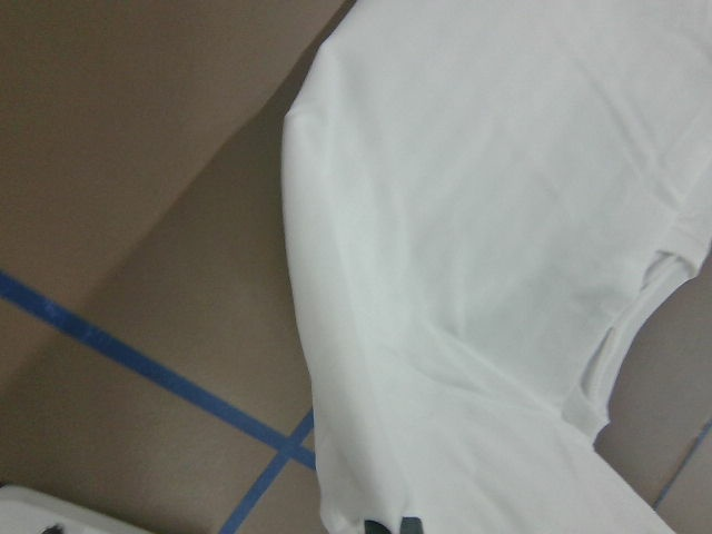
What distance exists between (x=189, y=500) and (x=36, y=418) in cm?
9.7

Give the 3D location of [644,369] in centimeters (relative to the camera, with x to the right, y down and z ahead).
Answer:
(25.9, 9.0, 46.4)

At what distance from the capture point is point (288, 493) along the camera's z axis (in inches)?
12.92

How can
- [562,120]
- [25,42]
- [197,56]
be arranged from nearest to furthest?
[25,42] → [197,56] → [562,120]

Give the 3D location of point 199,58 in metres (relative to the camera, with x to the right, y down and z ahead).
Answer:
(-0.076, -0.103, 0.252)

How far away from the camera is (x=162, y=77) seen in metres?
0.246

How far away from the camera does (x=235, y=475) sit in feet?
1.016

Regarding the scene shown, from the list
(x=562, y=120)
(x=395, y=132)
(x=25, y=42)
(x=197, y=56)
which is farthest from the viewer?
(x=562, y=120)

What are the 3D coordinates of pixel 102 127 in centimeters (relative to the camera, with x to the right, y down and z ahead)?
(-11.8, -6.6, 24.0)

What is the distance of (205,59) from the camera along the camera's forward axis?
0.830 feet

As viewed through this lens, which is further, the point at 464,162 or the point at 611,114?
the point at 611,114

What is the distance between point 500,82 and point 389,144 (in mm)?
89

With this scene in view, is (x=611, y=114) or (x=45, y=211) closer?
(x=45, y=211)

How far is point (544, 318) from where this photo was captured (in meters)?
0.388

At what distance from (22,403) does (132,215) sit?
10.6cm

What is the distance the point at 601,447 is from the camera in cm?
46.5

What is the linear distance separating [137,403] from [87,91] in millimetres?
157

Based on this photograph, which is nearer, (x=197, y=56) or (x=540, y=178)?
(x=197, y=56)

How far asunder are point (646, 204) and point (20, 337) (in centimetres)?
42.6

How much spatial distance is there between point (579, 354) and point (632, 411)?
0.116 m

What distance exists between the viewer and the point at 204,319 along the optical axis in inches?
11.04

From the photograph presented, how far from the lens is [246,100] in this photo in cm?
26.7

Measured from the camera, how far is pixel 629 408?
0.468 m
